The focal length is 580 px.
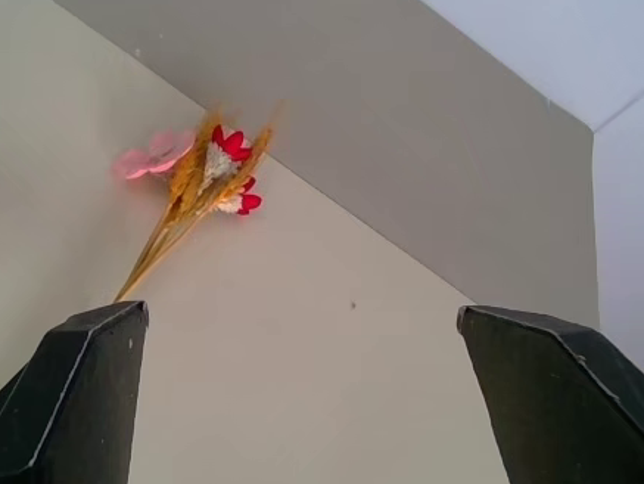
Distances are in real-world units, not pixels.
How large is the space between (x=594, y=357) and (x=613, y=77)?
74.6 cm

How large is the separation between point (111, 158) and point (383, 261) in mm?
202

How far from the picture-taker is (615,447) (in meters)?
0.066

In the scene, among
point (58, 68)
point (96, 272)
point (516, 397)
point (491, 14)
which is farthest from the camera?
point (491, 14)

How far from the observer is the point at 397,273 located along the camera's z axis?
42.8 cm

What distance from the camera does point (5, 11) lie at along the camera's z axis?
35.7cm

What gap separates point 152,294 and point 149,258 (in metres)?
0.020

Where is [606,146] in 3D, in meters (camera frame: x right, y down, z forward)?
(0.354, -0.119, 0.773)

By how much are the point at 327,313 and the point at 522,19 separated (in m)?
0.504

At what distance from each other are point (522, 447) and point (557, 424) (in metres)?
0.010

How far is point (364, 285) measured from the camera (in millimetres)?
397

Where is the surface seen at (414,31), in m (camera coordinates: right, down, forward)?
(0.112, -0.257, 0.736)

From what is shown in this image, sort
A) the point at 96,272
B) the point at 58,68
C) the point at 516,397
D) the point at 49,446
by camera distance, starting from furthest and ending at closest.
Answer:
the point at 58,68 > the point at 96,272 > the point at 516,397 > the point at 49,446

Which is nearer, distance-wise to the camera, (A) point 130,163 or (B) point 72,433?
(B) point 72,433

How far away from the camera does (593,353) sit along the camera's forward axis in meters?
0.073

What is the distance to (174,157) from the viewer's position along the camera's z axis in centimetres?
34.1

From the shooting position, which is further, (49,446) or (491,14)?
(491,14)

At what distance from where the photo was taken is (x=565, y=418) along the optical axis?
0.074 m

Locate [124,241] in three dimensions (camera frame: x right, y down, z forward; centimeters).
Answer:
(-10.4, -0.1, 29.7)

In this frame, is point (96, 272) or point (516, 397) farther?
point (96, 272)

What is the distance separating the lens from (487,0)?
691 millimetres

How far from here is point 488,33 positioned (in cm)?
71.2

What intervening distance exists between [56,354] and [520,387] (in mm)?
63
